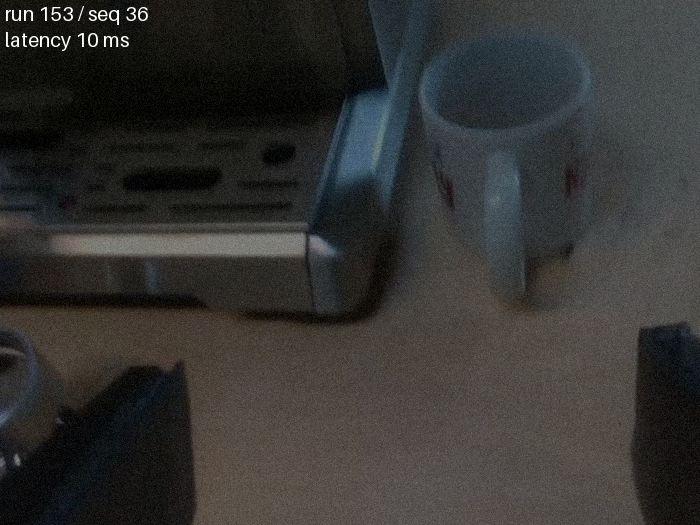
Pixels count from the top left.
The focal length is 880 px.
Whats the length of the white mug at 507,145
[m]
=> 0.127 m
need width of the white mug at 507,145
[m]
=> 0.075 m
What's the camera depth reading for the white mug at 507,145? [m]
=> 0.400 m
